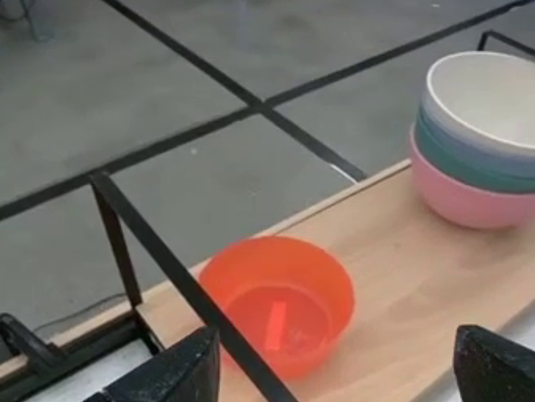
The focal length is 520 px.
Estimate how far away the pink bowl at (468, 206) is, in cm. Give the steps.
Real size ≈ 11.8 cm
Edge pixels: (412, 169), (534, 215)
Size in pixels = √((534 - 412)² + (215 - 169)²) = 130 px
Depth = focal length × real size / size in pixels = 520 × 11.8 / 130 = 47.2 cm
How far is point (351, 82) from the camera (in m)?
2.420
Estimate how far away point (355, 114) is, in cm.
223.4
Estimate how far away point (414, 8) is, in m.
3.015
